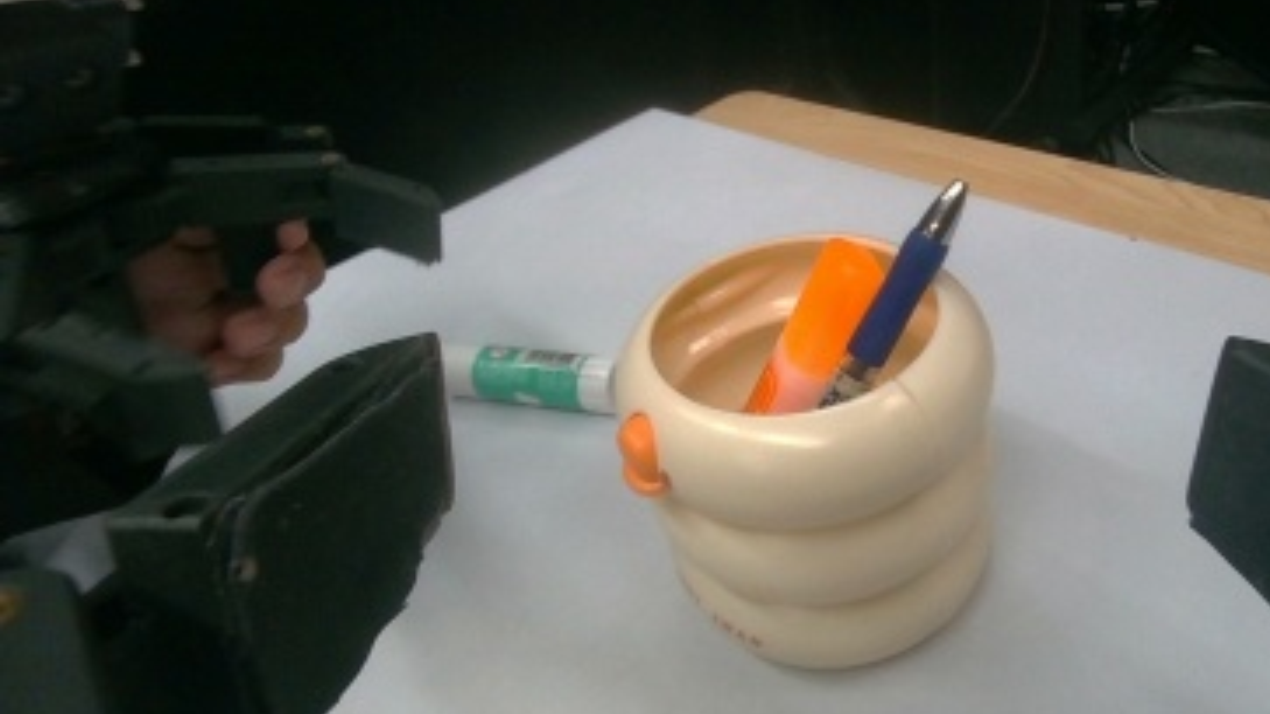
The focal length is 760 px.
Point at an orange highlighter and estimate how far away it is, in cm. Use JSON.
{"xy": [848, 278], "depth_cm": 21.5}
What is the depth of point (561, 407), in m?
0.336
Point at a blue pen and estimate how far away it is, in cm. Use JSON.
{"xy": [925, 246], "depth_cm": 19.6}
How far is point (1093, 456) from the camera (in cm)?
26.9
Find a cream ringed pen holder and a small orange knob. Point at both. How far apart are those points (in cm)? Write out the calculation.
Cream ringed pen holder: at (820, 505), depth ≈ 17.4 cm
Small orange knob: at (645, 477), depth ≈ 18.8 cm
Difference across the image ≈ 4.2 cm
Depth difference = 18.8 - 17.4 = 1.4 cm
Distance = sqrt(difference across the image^2 + depth difference^2) = sqrt(4.2^2 + 1.4^2) = 4.4 cm
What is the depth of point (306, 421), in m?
0.068
